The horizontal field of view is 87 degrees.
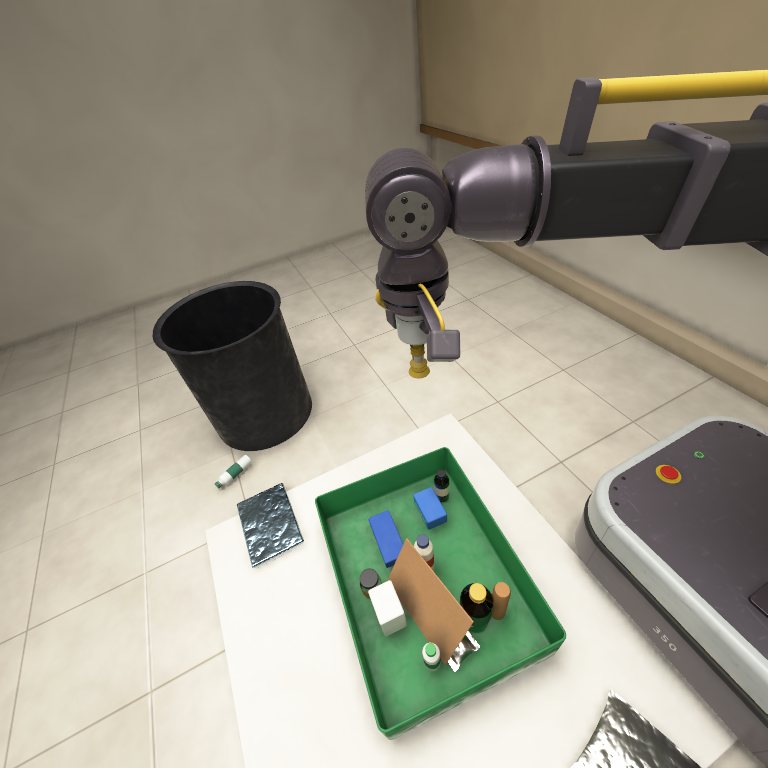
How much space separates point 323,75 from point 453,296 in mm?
1295

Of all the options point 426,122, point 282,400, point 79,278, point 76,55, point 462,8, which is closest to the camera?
point 282,400

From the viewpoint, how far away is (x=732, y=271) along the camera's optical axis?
1.269 m

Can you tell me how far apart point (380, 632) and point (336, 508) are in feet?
1.090

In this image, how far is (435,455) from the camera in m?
1.151

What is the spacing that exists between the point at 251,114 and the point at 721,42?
184.0cm

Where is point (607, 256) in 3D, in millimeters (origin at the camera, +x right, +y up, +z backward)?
(925, 527, -1652)

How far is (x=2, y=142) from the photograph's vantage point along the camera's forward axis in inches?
64.77

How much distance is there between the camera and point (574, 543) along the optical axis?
1.034 metres

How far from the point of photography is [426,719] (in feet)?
2.560

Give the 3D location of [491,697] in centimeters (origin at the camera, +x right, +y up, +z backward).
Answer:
(22.2, -64.7, -82.4)

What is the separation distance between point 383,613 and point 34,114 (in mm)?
2286

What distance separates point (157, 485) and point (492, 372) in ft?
4.076

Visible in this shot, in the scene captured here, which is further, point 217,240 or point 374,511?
point 217,240

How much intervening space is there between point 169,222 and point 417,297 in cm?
220.2

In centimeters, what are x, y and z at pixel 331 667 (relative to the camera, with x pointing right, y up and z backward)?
(-11.8, -63.5, -89.5)

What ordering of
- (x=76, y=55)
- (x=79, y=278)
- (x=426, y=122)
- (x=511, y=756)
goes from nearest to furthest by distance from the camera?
(x=511, y=756) → (x=76, y=55) → (x=79, y=278) → (x=426, y=122)

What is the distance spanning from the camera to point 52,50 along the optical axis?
1562mm

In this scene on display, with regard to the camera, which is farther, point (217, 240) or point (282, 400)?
point (217, 240)

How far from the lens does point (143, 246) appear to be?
2.086m

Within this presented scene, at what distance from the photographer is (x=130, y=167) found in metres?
1.875

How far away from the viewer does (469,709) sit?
0.815 meters

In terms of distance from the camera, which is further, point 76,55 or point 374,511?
point 76,55
